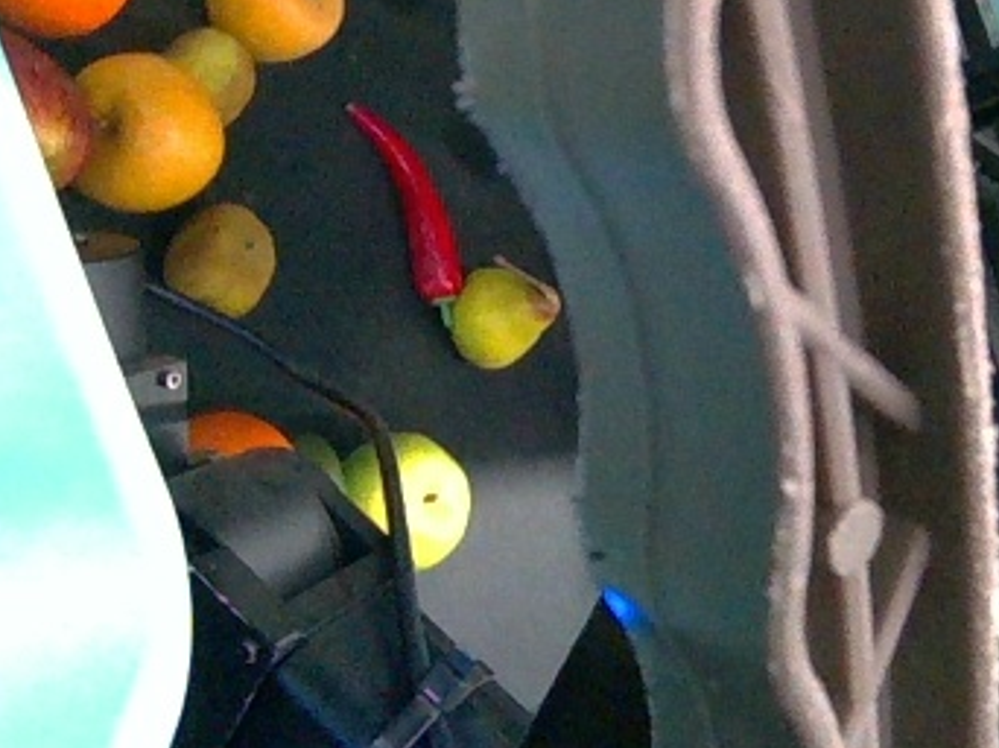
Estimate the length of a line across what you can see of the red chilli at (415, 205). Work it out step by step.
Physical span ~ 13.6 cm
Edge pixels: (381, 116), (450, 296)
Apparent span = sqrt((450 - 381)**2 + (296 - 116)**2) = 193 px
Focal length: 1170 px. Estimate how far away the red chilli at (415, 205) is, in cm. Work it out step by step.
Distance = focal length * physical span / apparent span = 1170 * 13.6 / 193 = 82.4 cm
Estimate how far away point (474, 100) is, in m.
0.07
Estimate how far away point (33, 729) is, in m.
0.21
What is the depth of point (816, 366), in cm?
6.6
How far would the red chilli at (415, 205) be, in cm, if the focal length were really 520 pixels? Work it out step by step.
Distance = focal length * physical span / apparent span = 520 * 13.6 / 193 = 36.6 cm
